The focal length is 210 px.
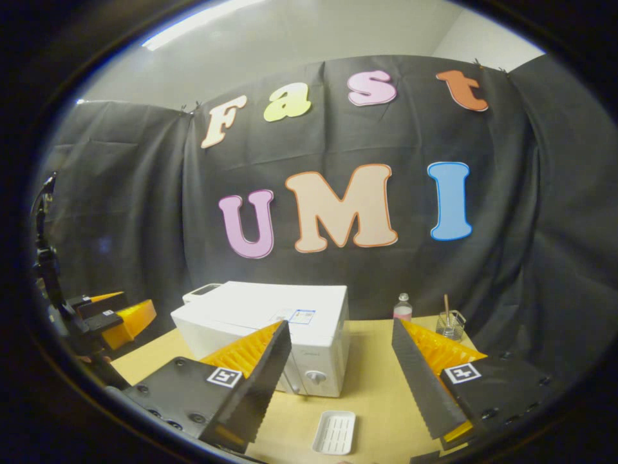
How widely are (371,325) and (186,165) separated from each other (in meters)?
1.148

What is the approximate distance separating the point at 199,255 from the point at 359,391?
0.930 metres

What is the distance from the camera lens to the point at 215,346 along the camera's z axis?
0.384m

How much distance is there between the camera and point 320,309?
44.3 centimetres

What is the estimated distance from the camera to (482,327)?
1.864 feet

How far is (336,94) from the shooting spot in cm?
63.5

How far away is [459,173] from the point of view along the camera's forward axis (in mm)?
531

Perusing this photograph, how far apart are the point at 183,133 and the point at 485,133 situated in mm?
1347

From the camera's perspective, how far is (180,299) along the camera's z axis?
0.926 m

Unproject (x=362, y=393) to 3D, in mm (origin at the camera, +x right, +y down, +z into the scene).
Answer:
(113, 456, 351)

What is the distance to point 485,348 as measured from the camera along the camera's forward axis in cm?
55.4

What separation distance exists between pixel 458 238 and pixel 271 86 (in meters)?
1.049

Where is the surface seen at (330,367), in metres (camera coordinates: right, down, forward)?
(0.029, 0.280, 0.304)

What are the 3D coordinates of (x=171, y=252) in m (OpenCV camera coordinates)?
(-0.710, 0.111, 0.883)

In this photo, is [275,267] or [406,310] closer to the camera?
[406,310]

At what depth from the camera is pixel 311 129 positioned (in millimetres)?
680

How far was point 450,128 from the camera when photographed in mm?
512

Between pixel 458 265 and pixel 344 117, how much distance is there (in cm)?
73.0

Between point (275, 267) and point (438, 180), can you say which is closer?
point (438, 180)

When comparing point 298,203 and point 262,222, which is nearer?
point 298,203

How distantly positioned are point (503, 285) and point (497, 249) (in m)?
0.194
